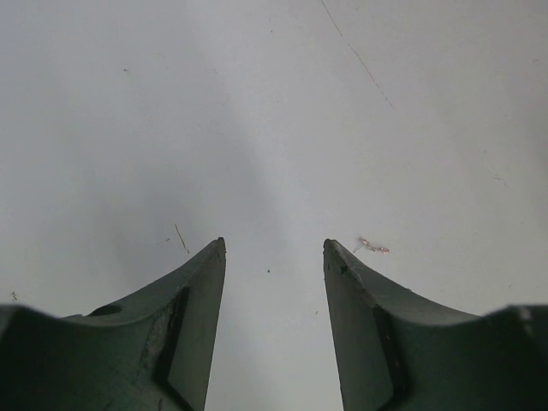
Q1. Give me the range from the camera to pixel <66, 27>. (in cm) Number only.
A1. 27.2

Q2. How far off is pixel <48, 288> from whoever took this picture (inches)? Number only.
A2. 10.4

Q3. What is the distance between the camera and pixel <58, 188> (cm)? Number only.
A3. 26.8

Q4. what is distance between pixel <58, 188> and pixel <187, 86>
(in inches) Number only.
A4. 5.2

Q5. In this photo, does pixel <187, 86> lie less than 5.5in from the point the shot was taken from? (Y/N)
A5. N

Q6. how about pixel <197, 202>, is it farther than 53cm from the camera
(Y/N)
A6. N

